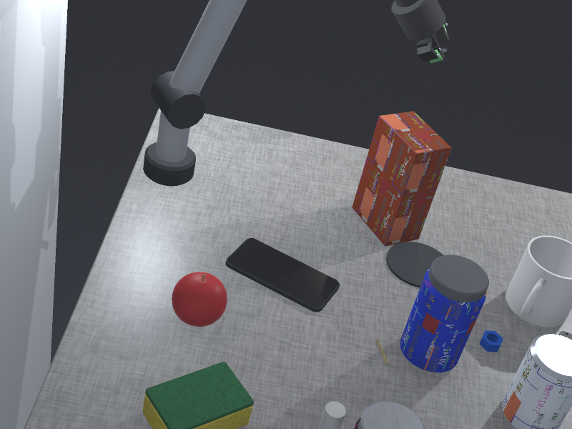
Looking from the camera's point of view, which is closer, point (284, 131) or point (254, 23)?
point (284, 131)

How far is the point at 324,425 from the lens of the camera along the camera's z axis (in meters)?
0.998

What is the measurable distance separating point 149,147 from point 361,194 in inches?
12.81

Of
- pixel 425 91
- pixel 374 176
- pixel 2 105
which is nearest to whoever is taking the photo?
pixel 2 105

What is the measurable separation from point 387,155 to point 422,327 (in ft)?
0.935

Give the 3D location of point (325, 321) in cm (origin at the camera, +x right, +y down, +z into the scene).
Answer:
(5.2, 14.0, 119.8)

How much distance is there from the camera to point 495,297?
130.3 cm

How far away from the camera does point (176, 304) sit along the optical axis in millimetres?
1118

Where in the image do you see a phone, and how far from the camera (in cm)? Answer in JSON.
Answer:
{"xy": [283, 274], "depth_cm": 124.2}

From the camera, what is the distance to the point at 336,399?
1.096 metres

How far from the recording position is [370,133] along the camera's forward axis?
326.9 cm

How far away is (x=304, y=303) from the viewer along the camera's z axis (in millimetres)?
1207

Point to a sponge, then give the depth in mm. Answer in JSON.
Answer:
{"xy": [199, 401], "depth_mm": 1004}

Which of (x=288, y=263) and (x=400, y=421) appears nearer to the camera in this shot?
(x=400, y=421)

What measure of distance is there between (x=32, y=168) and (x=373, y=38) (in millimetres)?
2620

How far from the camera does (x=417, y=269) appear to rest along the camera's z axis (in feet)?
4.303

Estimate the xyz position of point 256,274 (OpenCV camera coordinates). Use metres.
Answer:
(-0.040, 0.081, 1.231)

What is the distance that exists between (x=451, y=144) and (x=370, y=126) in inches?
11.92

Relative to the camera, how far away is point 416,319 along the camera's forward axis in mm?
1132
